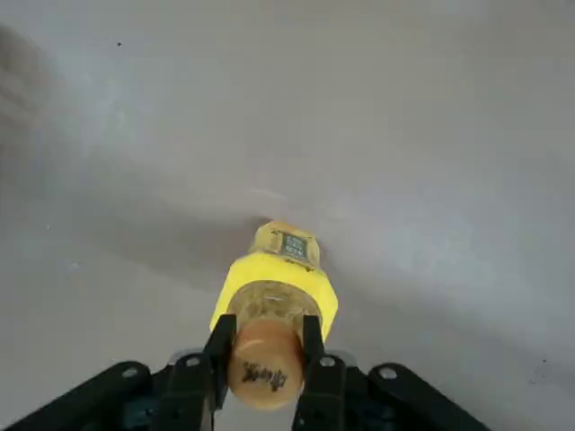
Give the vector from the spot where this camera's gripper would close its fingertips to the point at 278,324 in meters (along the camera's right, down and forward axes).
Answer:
(0.004, -0.009, -0.016)

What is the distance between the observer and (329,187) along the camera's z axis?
1.190 feet

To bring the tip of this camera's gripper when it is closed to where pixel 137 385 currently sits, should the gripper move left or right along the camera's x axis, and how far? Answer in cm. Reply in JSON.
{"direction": "left", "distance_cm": 3.6}

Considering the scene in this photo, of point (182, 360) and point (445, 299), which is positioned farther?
point (445, 299)

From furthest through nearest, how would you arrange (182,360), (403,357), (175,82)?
(403,357), (175,82), (182,360)

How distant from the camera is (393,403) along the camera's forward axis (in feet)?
0.30

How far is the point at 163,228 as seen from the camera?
35.1 centimetres

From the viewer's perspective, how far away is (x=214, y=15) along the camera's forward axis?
0.35 m

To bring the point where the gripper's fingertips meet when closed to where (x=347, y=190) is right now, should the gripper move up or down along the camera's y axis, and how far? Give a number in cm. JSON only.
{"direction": "up", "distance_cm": 8.2}

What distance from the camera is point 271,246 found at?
0.23 m

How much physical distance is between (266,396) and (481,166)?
0.35m

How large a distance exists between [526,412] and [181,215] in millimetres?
440

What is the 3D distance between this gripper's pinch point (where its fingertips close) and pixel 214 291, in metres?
0.21

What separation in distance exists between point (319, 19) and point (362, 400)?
36.3cm

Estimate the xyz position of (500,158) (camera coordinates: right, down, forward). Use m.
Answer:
(0.230, -0.067, 0.376)

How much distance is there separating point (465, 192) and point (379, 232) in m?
0.10

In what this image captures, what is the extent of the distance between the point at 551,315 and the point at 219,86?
0.44 m

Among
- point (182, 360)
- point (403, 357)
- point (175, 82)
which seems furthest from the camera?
point (403, 357)

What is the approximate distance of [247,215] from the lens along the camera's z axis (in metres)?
0.36

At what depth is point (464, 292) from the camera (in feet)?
1.24

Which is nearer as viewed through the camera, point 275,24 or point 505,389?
point 275,24

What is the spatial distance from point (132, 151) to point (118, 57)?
3.65 inches

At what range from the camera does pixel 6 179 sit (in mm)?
338

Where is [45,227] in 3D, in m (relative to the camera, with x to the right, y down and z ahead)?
(-0.241, 0.007, 0.342)

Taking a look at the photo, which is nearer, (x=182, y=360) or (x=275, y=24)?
(x=182, y=360)

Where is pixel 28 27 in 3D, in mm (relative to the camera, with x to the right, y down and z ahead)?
(-251, -186, 334)

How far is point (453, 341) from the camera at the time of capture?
14.98 inches
